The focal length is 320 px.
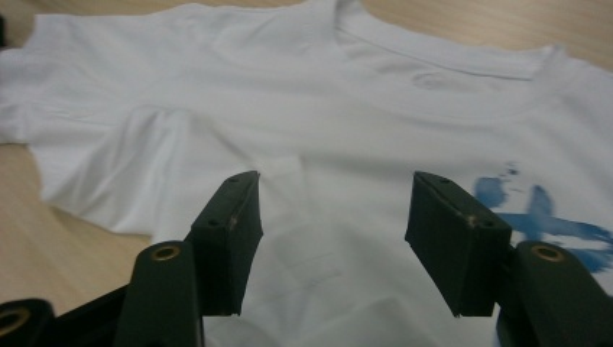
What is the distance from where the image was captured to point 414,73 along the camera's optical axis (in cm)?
18.7

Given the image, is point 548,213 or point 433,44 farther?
point 433,44

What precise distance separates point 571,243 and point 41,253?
250 mm

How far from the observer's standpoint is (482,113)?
17.0 cm

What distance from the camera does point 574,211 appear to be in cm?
14.5

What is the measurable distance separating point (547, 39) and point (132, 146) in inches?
10.04

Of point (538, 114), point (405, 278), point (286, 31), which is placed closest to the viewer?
point (405, 278)

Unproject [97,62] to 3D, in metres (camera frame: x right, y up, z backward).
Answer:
(-0.145, 0.077, -0.217)

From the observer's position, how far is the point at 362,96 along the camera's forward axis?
0.181 metres

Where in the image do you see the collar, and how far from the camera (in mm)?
(441, 61), 189 mm

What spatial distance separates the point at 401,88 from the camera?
0.181 meters

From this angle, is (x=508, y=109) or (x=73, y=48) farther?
(x=73, y=48)

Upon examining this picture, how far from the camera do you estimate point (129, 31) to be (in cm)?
22.7

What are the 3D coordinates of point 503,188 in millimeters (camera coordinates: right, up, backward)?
(97, -8, -153)

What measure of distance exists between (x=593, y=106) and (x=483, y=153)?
2.70 inches

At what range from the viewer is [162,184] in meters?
0.166

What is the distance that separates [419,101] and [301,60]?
0.077 metres

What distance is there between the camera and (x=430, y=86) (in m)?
0.181
